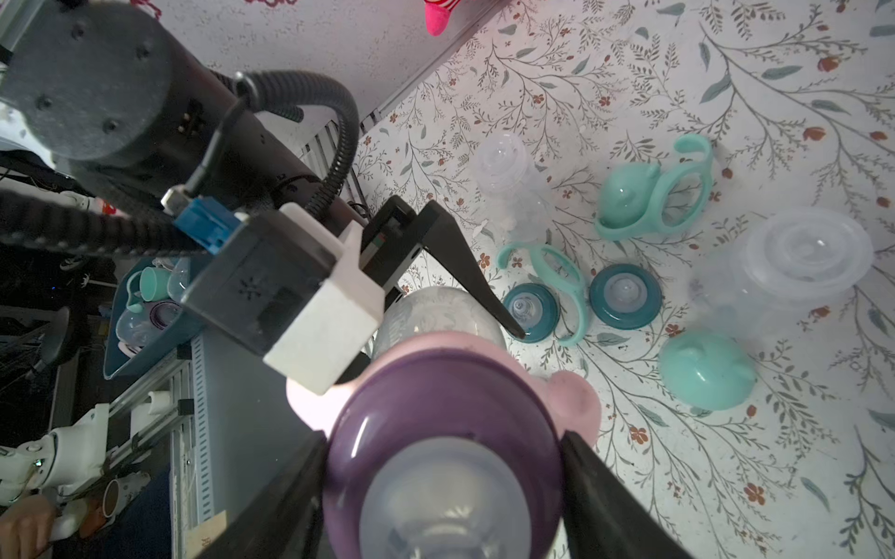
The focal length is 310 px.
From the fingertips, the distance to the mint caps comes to 278 mm.
